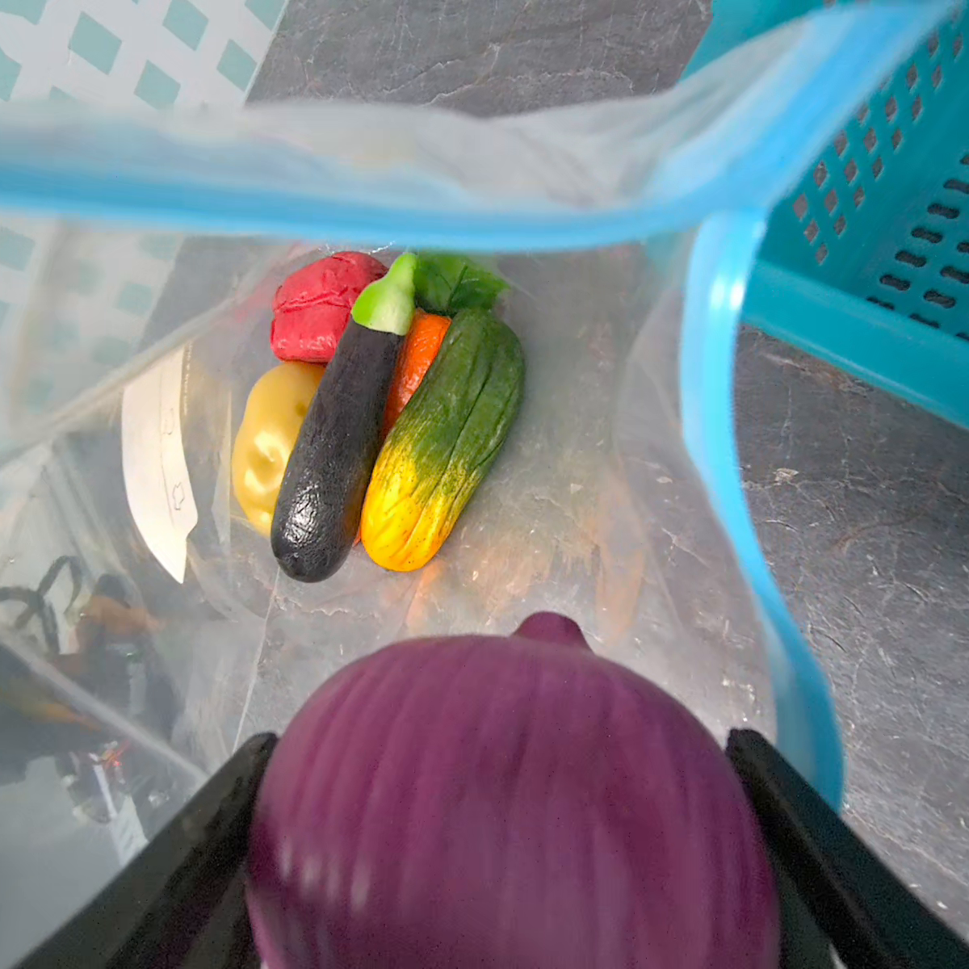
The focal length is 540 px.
> From the camera's angle, does the purple onion at pixel x=513, y=805 head right if it's pushed at the potato at pixel x=266, y=446?
no
> Quick one: tapping the potato at pixel x=266, y=446 to move it nearer the purple onion at pixel x=513, y=805. right or left side, as seen in the image?
left
> If the two objects were actually the same size, which would look smaller in the image, the potato at pixel x=266, y=446 or the purple onion at pixel x=513, y=805?
the potato
